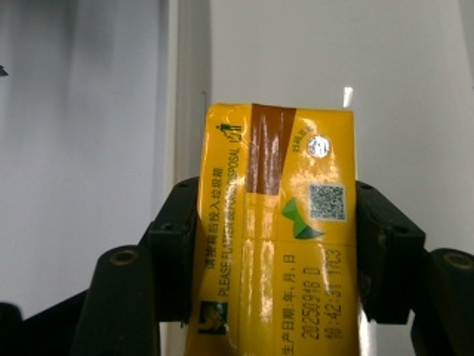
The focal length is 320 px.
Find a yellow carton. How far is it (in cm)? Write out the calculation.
Pixel: (276, 295)
Endpoints: (199, 229), (354, 229)
Size in pixels = 354 - 199 = 155 px
True size: about 4.0 cm
Distance = focal length * true size / size in pixels = 320 * 4.0 / 155 = 8.3 cm
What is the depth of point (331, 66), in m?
0.213
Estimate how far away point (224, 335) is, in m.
0.077
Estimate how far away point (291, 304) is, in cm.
7.8
